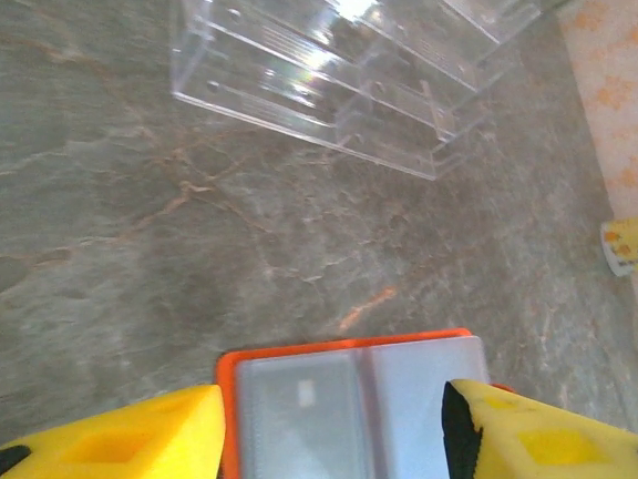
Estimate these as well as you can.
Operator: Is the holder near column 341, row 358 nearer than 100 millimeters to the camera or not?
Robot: no
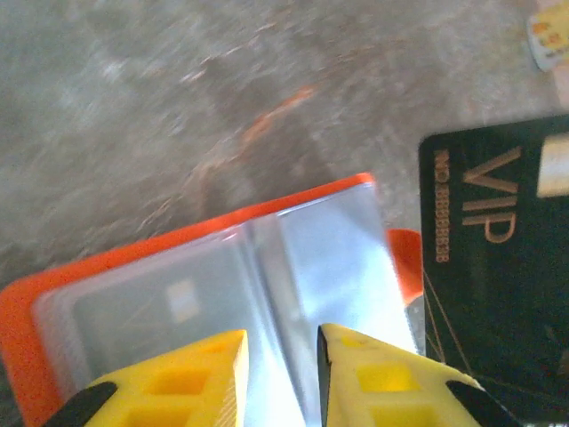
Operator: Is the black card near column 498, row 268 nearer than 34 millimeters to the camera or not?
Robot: no
